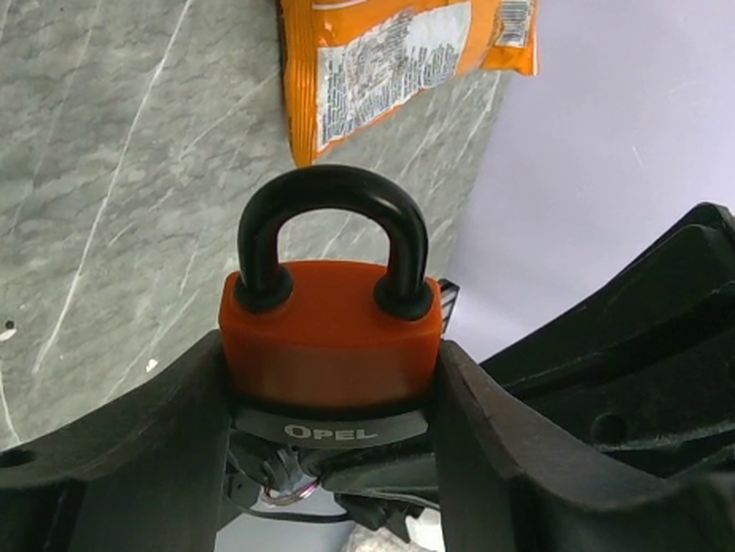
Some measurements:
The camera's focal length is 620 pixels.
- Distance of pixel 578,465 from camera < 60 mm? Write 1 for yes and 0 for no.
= 0
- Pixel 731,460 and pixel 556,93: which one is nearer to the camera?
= pixel 731,460
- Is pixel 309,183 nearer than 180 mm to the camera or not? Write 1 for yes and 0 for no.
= 1
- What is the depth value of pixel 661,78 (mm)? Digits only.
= 602
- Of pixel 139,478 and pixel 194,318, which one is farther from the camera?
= pixel 194,318
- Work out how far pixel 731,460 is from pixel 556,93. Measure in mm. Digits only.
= 573
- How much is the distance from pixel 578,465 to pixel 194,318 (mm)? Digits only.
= 361
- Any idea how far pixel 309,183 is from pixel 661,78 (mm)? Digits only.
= 607
